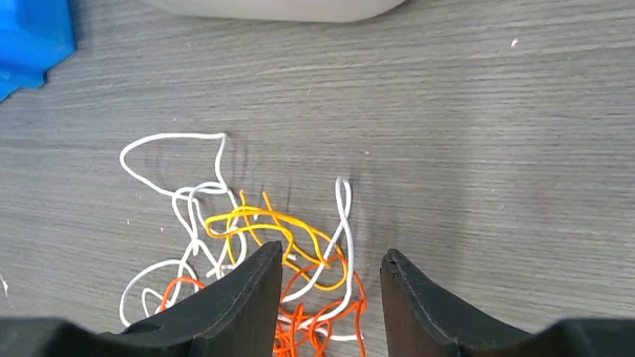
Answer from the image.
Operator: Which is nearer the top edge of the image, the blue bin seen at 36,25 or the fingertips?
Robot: The blue bin seen at 36,25
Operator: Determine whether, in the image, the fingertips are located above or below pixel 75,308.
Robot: Above
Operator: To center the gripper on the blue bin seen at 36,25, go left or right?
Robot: Left
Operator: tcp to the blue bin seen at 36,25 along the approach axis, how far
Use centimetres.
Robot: 19.7cm
